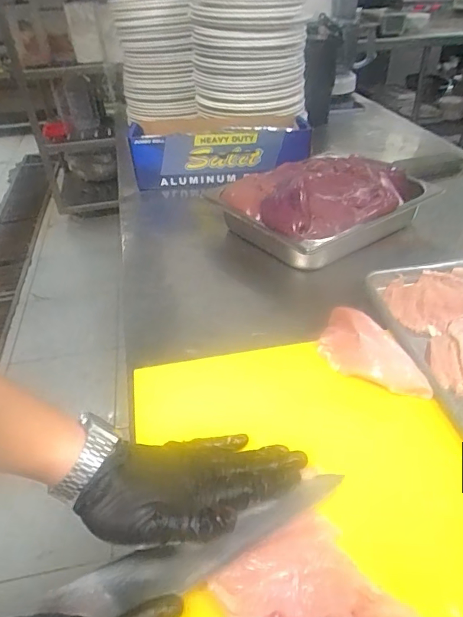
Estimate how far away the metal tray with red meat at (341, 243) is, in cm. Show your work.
Edge pixels: (207, 200), (441, 188)
Actual span ≈ 38.9 cm
Span in pixels = √((441 - 207)² + (200 - 188)²) = 234 px
Focal length ≈ 460 px
Depth = focal length × actual span / span in pixels = 460 × 38.9 / 234 = 76.5 cm
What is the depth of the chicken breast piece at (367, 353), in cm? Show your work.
Edge pixels: (318, 339), (433, 396)
Actual span ≈ 13.9 cm
Span in pixels = √((433 - 318)² + (396 - 339)²) = 128 px
Depth = focal length × actual span / span in pixels = 460 × 13.9 / 128 = 50.0 cm
